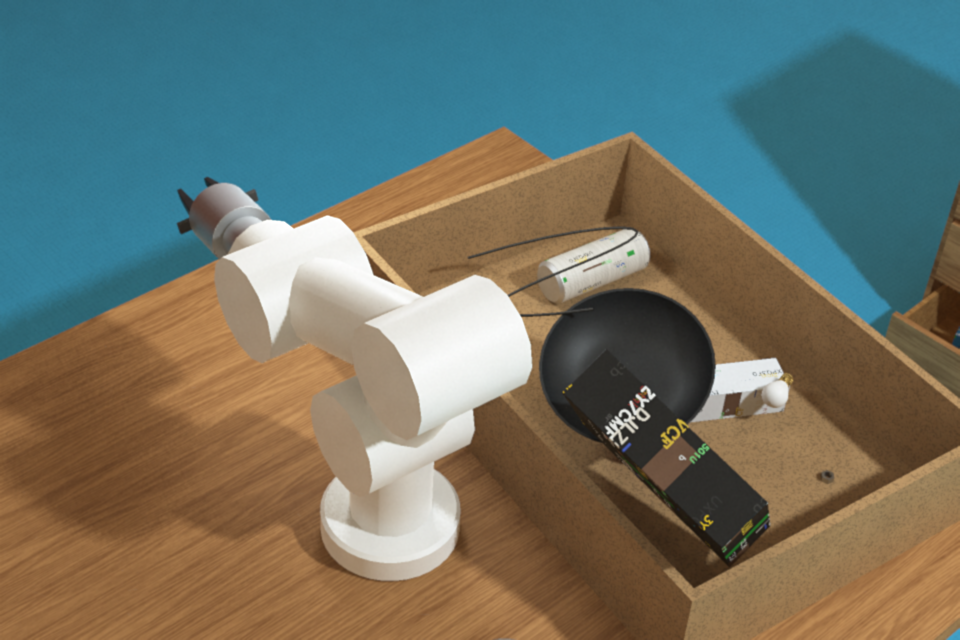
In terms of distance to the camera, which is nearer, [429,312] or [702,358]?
[429,312]

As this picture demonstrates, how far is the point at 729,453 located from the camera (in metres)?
1.693

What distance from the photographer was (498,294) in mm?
1342

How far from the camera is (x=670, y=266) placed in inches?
75.78

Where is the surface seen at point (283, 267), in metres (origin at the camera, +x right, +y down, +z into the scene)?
(-0.181, -0.048, 1.451)

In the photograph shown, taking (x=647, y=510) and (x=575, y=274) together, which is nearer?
(x=647, y=510)

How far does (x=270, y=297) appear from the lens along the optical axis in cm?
143.5

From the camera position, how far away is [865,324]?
5.521 ft

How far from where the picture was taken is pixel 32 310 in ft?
8.888

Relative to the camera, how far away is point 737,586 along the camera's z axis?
142.7cm

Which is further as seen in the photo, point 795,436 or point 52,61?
point 52,61

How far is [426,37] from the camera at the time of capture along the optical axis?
11.260 ft

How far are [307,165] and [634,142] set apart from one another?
1.261 meters

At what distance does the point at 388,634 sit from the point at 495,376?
31.6cm

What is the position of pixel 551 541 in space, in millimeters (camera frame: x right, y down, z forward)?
(72, 223, 1588)

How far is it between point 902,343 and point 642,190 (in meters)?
0.878

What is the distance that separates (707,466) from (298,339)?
394 mm
